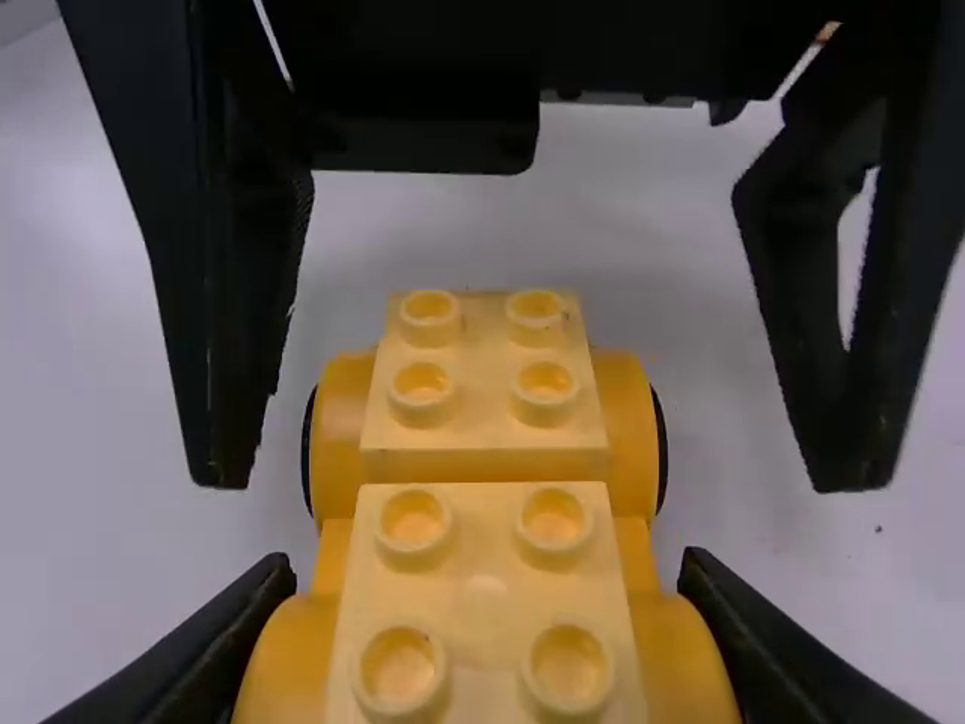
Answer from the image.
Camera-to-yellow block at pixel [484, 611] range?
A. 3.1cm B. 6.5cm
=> B
